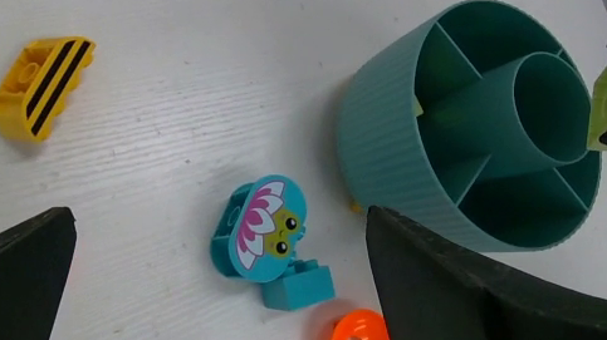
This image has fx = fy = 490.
Operator: left or right of the jaws: the yellow lego at pixel (29, 97)
Robot: left
